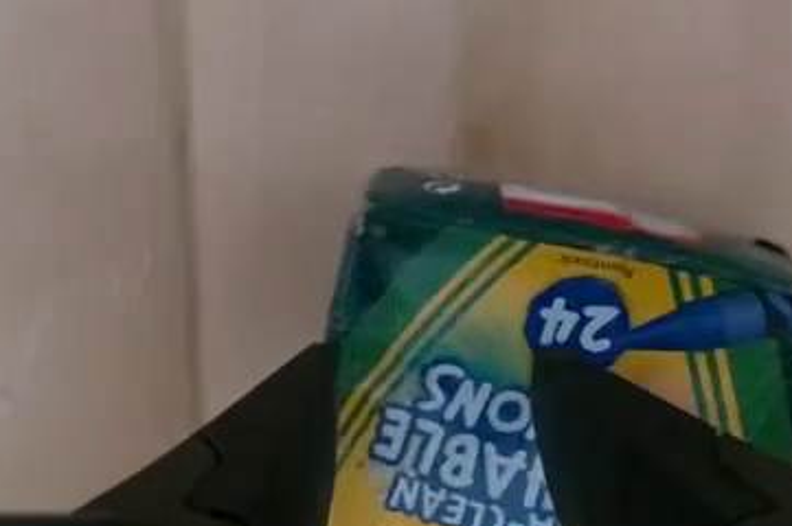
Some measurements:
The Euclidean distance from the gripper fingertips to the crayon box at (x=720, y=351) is 4.0 centimetres.
